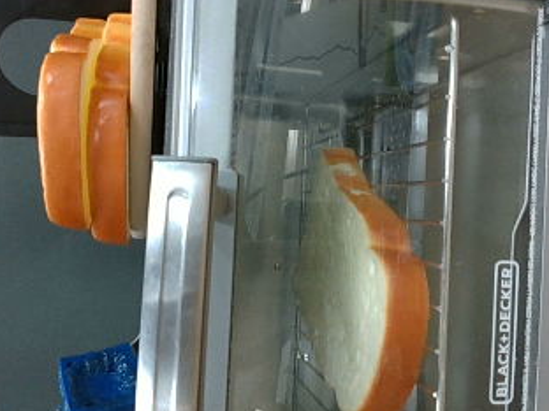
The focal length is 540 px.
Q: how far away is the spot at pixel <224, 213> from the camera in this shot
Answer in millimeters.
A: 219 millimeters.
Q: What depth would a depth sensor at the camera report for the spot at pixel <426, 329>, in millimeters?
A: 230 millimeters.
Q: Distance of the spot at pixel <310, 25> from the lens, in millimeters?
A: 233 millimeters.
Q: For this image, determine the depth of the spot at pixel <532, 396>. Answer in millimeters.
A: 240 millimeters.
